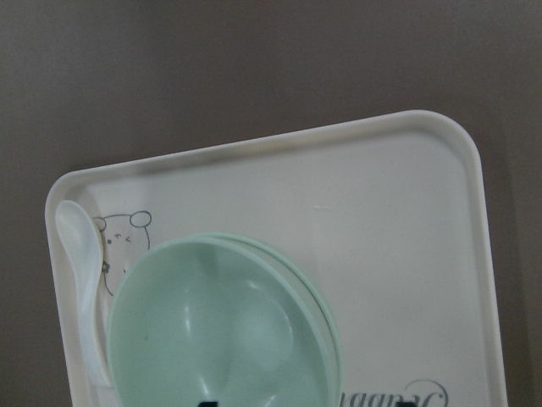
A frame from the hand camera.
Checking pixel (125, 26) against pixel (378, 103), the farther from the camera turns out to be pixel (125, 26).
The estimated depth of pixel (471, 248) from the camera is 22.2 centimeters.
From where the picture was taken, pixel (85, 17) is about 29.8 centimeters away.
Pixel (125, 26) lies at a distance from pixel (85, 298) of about 20.4 centimeters.
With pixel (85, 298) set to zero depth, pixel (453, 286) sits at -6.8 centimeters.
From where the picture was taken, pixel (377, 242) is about 23.8 centimeters away.
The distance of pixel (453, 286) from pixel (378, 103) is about 11.5 centimeters.
